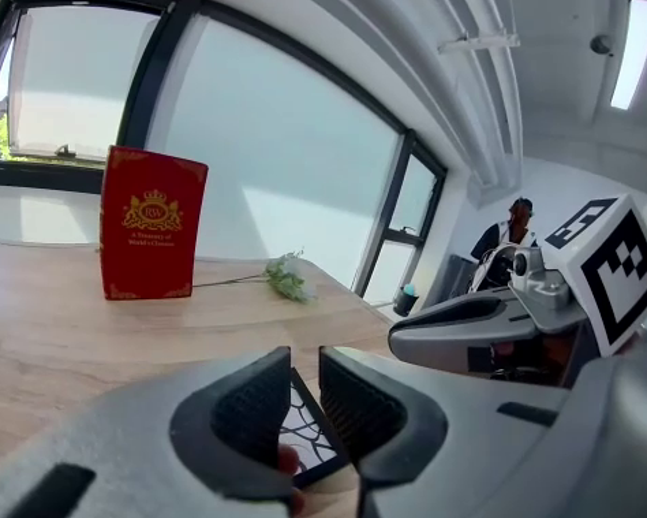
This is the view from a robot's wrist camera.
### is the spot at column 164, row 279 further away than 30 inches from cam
no

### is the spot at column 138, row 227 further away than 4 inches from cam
yes

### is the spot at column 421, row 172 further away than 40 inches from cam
yes

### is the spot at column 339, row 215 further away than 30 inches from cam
yes

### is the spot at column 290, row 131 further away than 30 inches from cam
yes

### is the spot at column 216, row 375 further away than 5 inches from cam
no

